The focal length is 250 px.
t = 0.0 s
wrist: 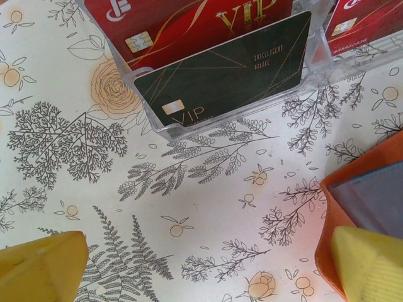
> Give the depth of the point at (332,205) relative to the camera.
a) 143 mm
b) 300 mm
a
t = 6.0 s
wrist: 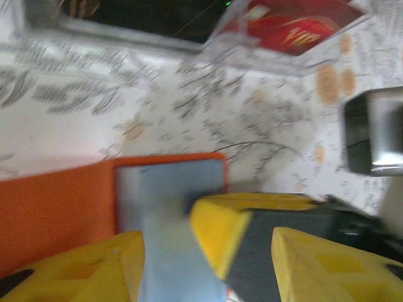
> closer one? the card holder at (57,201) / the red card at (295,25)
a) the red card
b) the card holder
b
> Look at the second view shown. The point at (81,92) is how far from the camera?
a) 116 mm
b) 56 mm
a
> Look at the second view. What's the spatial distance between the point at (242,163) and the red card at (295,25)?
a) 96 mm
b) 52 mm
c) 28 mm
a
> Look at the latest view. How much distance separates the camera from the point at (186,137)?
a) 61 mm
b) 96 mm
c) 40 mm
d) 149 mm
d
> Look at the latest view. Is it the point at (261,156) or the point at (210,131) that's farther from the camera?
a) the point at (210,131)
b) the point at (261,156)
b
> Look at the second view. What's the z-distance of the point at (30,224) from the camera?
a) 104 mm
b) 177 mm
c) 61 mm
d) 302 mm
a
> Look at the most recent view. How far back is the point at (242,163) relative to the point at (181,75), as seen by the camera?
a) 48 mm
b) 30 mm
b
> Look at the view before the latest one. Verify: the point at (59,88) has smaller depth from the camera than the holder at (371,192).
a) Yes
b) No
b
